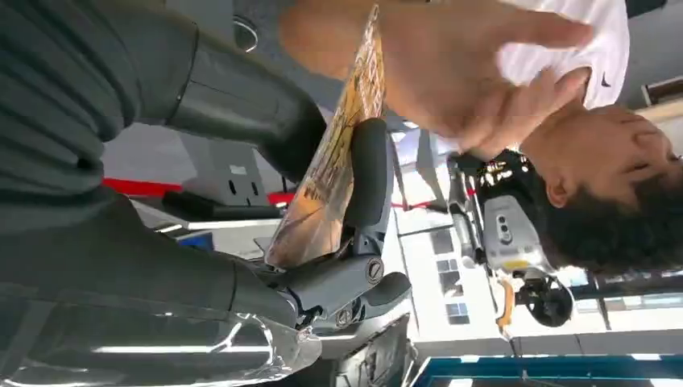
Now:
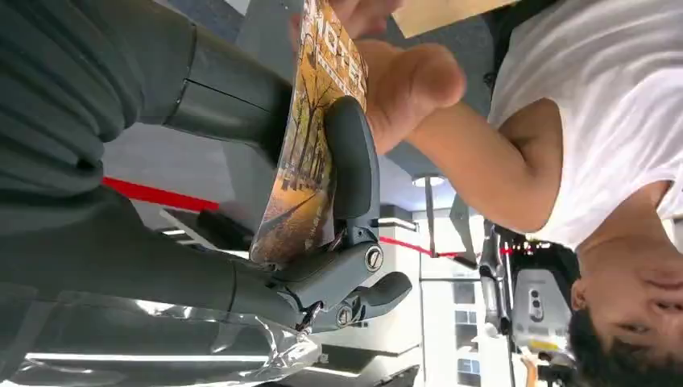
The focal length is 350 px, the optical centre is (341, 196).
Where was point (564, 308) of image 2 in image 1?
[529, 227]
